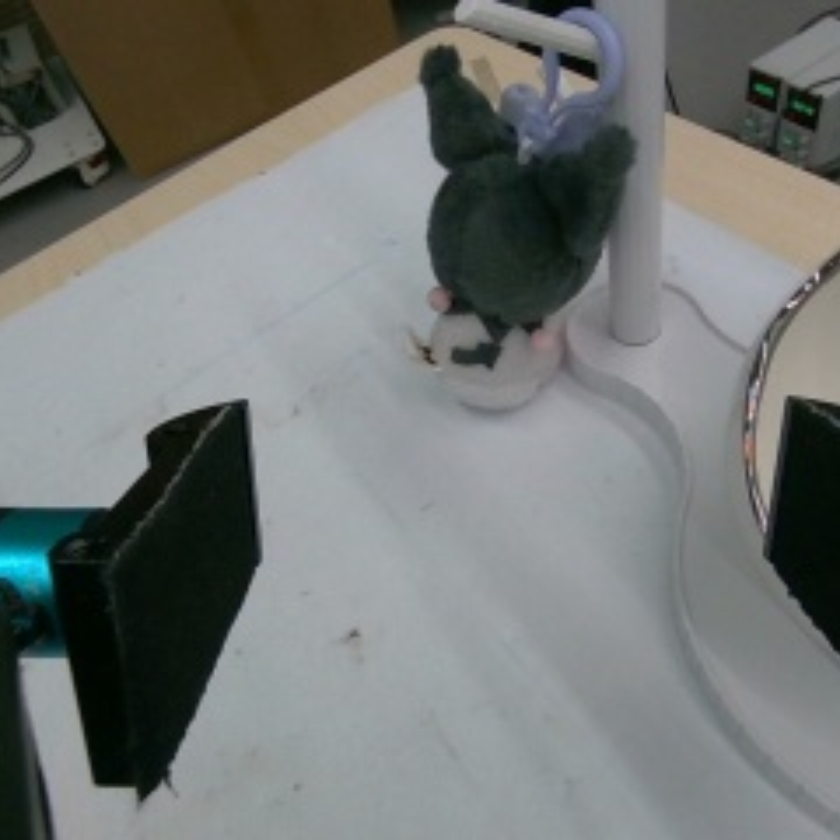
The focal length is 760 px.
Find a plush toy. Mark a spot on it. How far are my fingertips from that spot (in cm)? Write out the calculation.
Where the fingertips would meet: at (493, 477), depth ≈ 11.2 cm
Plush toy: at (523, 211), depth ≈ 24.7 cm
Forward = object depth - fingertip depth = 24.7 - 11.2 = 13.5 cm
Right of the fingertips ≈ 2.1 cm
Down from the fingertips ≈ -7.6 cm
Total distance = √(forward² + right² + down²) = √(13.5² + 2.1² + (-7.6)²) = 15.6 cm
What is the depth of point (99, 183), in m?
1.750
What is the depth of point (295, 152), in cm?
50.4
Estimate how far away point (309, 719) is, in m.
0.254
